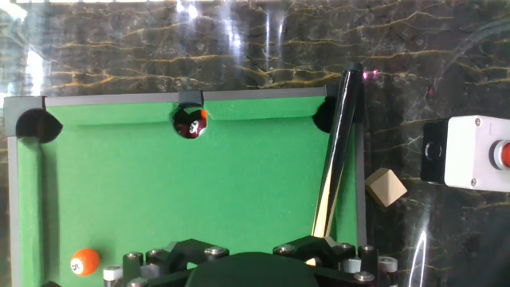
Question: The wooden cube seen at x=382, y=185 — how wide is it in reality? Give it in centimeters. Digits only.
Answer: 3.4

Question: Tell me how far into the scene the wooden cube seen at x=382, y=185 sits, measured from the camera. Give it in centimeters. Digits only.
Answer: 39.7

